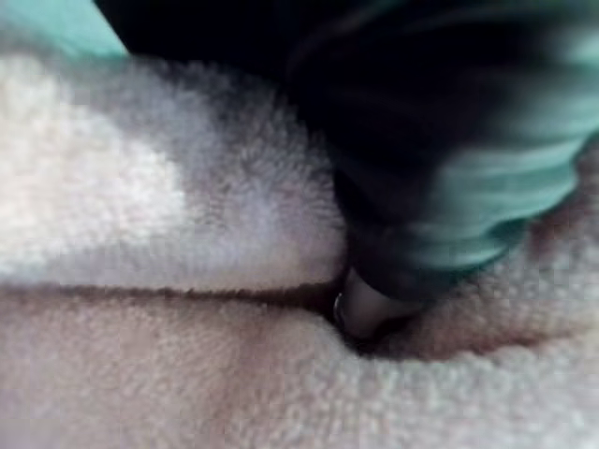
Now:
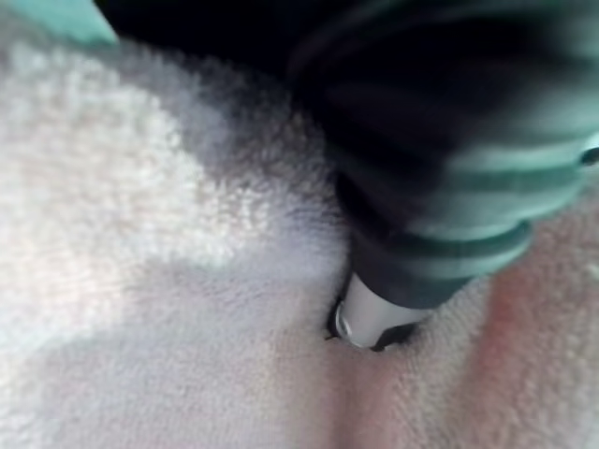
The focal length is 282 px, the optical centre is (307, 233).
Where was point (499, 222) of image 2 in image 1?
moved
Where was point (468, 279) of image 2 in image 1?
moved
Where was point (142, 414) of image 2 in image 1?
out of view
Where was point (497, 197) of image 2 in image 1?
moved
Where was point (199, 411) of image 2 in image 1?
out of view
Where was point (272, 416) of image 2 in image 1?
out of view
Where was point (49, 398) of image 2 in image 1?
out of view
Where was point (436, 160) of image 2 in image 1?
on the gripper
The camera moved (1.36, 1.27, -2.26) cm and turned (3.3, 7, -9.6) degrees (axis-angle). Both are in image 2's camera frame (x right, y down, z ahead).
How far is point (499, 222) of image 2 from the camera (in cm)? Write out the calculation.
Match in image 1: it moved, so can't triangulate
Depth ≈ 7.3 cm
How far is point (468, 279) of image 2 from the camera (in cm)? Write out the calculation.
Match in image 1: it moved, so can't triangulate
Depth ≈ 8.0 cm
